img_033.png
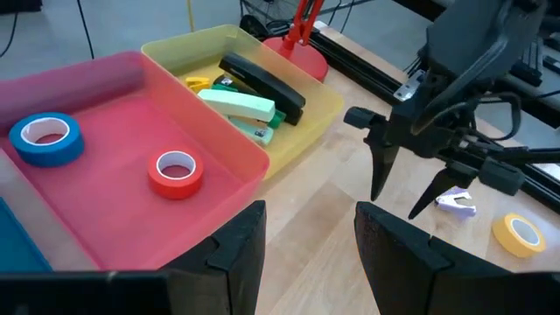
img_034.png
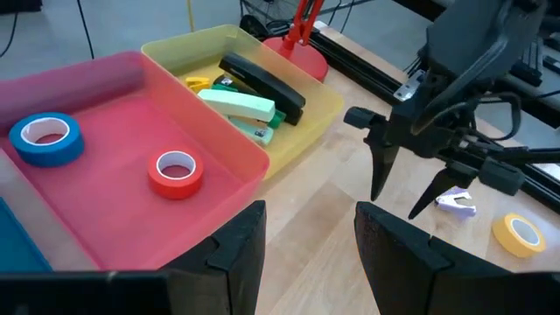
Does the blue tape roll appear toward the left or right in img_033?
left
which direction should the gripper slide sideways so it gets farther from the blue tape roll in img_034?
right
